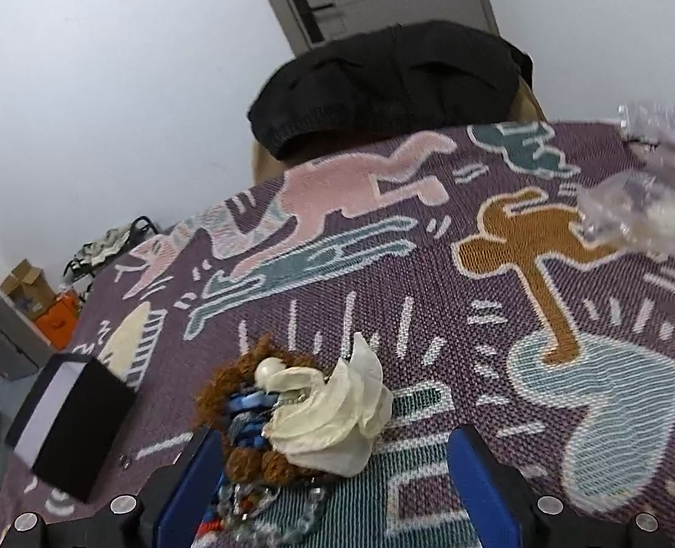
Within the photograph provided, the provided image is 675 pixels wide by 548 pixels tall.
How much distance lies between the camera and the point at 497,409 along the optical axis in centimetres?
17.2

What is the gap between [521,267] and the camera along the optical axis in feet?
0.797

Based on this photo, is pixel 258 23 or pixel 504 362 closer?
pixel 504 362

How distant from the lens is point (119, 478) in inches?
8.55

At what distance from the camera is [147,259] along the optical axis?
0.482 m

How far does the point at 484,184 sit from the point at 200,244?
346mm

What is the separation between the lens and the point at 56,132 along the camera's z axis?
1.408 metres

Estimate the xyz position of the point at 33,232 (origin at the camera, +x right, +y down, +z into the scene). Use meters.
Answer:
(-1.888, -0.356, 1.734)

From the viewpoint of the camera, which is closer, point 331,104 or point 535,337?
point 535,337

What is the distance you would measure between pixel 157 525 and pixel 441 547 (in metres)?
0.131

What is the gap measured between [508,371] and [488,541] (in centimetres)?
13.7

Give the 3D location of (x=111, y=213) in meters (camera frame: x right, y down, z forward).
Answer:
(-1.231, -0.380, 1.744)

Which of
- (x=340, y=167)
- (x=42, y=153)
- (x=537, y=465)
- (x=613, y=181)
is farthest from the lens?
(x=42, y=153)

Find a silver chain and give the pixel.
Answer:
(286,521)

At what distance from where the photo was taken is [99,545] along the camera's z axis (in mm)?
46

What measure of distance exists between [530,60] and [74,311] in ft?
8.625

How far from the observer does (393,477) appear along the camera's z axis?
0.164 m

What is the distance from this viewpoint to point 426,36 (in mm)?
526
